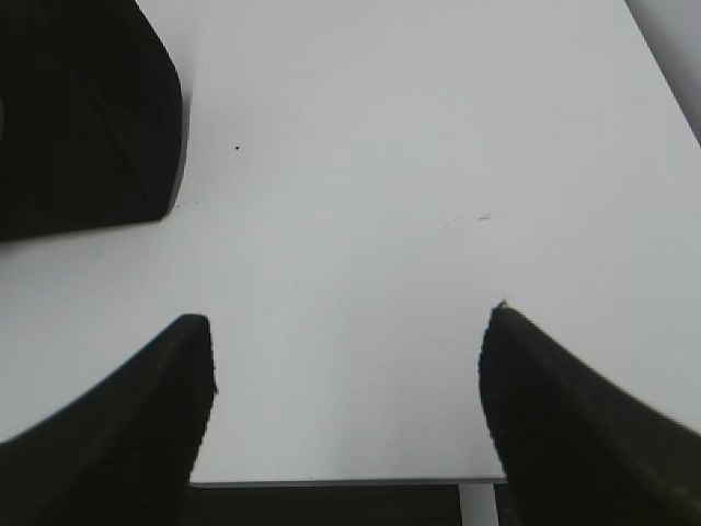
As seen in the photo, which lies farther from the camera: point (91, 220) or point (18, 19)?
point (91, 220)
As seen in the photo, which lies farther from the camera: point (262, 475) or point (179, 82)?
point (179, 82)
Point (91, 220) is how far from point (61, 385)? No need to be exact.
12 centimeters
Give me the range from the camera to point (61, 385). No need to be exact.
35 centimeters
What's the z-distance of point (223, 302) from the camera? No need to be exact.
38 centimeters
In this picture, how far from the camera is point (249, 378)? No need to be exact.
34 centimeters
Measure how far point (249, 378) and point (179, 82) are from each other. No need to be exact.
29 centimeters
